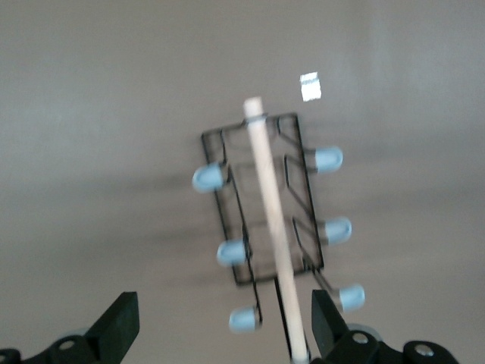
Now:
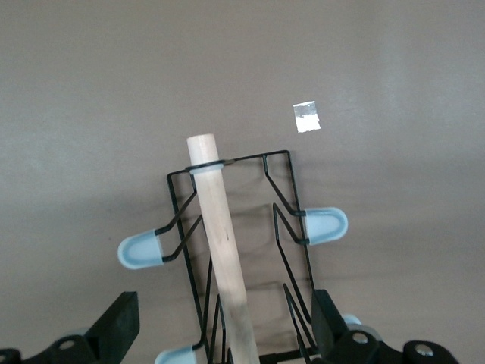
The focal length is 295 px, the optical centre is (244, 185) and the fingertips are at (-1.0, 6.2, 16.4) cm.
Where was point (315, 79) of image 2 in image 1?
[317, 55]
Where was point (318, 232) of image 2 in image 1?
[324, 163]
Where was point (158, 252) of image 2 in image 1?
[218, 178]
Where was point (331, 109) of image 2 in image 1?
[329, 80]
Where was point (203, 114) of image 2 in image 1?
[227, 86]
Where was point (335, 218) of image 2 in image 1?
[335, 154]
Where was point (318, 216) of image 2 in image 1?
[325, 153]
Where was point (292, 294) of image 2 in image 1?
[303, 222]
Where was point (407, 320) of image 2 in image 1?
[386, 245]
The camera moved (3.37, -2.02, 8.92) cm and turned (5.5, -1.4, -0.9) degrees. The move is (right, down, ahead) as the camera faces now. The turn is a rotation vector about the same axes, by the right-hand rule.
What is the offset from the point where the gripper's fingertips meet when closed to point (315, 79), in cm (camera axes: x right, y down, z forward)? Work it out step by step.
Match in image 1: (317, 55)
Lens distortion: small
Corrected for the turn = (317, 55) rotated by (-5.5, 1.4, 0.9) degrees = (324, 88)
Disparity in x = 324 - 315 = 9 px, too small to triangulate
Estimated depth ≈ 30.5 cm
Right of the camera = (x - centre x) * depth / focal length = (315 - 244) * 30.5 / 295 = 7.3 cm
Down from the camera = (y - centre y) * depth / focal length = (79 - 185) * 30.5 / 295 = -11.0 cm
From the fingertips = (right, down, depth) - fingertips = (7.3, -11.0, 30.5) - (-1.0, 6.2, 16.4) = (8.3, -17.2, 14.1) cm
If I closed now, would that point be between the fingertips? no
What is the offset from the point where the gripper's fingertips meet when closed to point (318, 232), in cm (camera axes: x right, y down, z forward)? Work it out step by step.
Match in image 1: (324, 163)
Lens distortion: small
Corrected for the turn = (324, 163) rotated by (-5.5, 1.4, 0.9) degrees = (332, 193)
Disparity in y = 193 - 232 = -39 px
Pixels from centre = 193 - 185 = 8 px
Depth = (focal length * move down - pixels from centre * move ahead) / disparity = (295 * (-2.02) - 8 * 8.92) / (-39) = (-595.9 - 71.36) / (-39) = -667.26 / (-39) = 17.1 cm
Right of the camera = (x - centre x) * depth / focal length = (318 - 244) * 17.1 / 295 = 4.3 cm
Down from the camera = (y - centre y) * depth / focal length = (232 - 185) * 17.1 / 295 = 2.7 cm
From the fingertips = (right, down, depth) - fingertips = (4.3, 2.7, 17.1) - (-1.0, 6.2, 16.4) = (5.3, -3.5, 0.7) cm
If I closed now, would that point be between the fingertips? no
